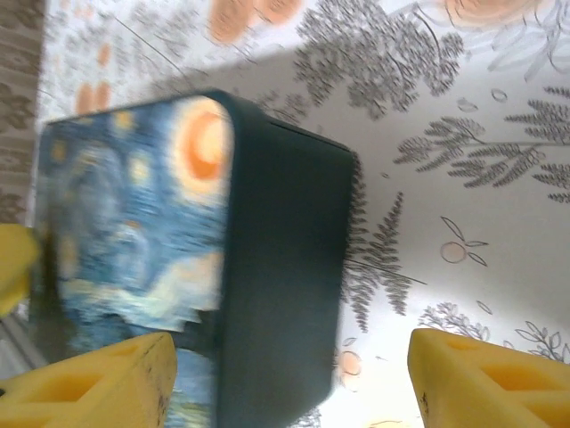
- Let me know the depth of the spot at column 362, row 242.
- 0.153m
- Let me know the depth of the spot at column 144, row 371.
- 0.076m
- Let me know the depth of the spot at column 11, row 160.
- 0.495m
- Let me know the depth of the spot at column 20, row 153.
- 0.502m
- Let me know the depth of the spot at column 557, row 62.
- 0.112m
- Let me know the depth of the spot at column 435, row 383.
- 0.078m
